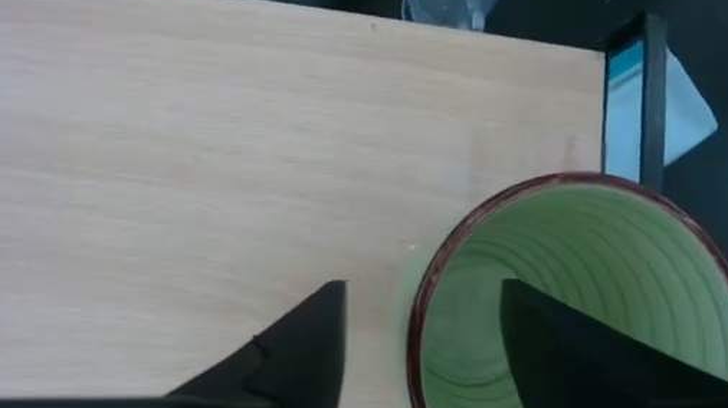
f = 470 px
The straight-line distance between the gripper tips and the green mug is 6 centimeters.
